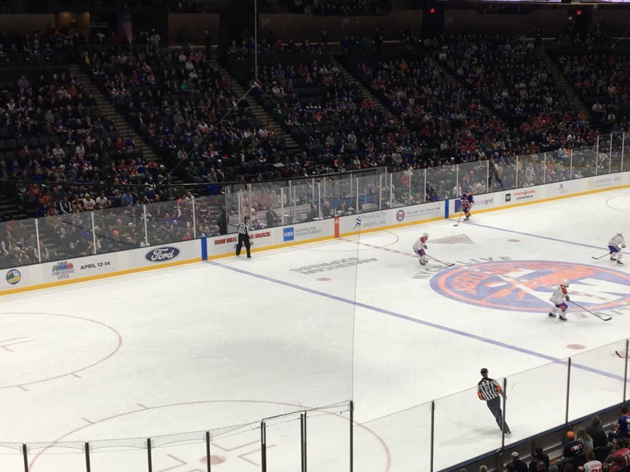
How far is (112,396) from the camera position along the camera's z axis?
2122 centimetres

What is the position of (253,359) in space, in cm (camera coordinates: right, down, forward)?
(-129, 261, 2329)

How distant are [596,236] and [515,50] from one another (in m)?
20.8

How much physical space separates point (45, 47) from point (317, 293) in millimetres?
17709

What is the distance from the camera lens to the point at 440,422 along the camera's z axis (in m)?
16.8

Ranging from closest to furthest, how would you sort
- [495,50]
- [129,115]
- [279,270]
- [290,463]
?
[290,463]
[279,270]
[129,115]
[495,50]

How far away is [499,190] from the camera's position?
43.1m

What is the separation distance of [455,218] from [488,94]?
13.1 metres

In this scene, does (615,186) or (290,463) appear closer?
(290,463)

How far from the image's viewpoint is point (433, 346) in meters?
24.4

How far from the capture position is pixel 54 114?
1513 inches

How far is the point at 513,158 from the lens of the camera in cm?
4341

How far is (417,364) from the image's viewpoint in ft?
75.6

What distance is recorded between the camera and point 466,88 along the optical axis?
52.3 metres

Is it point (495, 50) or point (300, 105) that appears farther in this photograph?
point (495, 50)

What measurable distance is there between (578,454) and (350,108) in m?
32.3

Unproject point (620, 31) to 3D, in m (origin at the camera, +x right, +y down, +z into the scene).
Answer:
(17.27, -11.53, 62.28)

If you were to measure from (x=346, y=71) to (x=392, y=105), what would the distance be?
268 centimetres

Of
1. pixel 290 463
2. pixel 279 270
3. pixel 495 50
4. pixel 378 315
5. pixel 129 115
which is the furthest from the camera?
pixel 495 50

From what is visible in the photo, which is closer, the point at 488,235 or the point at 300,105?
the point at 488,235

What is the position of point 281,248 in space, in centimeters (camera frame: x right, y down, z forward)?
(-106, 42, 3610)

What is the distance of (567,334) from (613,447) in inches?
374

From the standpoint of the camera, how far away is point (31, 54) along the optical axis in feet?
135
